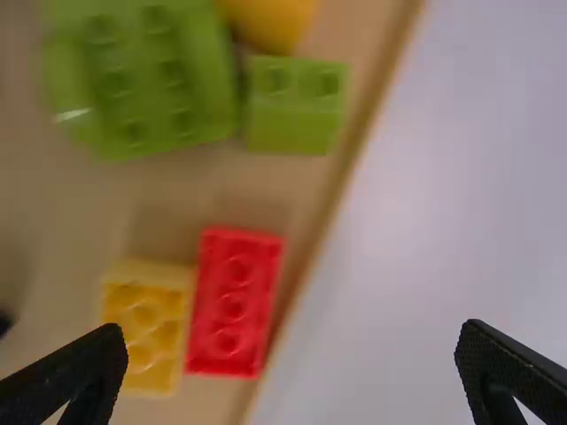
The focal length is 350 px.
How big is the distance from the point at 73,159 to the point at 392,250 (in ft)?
0.47

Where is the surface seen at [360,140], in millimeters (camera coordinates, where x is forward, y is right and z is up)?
(150, 30, 33)

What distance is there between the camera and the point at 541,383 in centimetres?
6.4

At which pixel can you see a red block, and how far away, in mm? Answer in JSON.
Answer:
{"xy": [236, 300], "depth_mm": 149}

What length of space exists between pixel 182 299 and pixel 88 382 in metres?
0.06

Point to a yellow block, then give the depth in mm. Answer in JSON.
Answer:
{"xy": [146, 332], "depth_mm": 134}

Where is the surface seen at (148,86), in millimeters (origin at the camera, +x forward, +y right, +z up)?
(115, -48, 43)

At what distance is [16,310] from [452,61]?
22.0 cm

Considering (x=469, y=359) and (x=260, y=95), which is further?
(x=260, y=95)

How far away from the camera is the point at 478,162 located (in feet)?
0.53

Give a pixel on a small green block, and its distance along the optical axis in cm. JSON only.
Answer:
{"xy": [297, 107], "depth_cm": 12.0}

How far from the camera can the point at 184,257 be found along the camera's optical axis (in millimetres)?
154

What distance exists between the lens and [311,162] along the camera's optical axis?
15.0cm

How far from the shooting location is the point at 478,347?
8.5cm

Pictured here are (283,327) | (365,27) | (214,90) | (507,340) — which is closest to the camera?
(507,340)

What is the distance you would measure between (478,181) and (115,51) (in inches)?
6.27

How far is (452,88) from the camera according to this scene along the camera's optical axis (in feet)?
0.50

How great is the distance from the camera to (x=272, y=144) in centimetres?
13.2

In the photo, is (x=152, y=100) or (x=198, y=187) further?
(x=198, y=187)

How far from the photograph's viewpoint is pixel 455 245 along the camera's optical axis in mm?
169
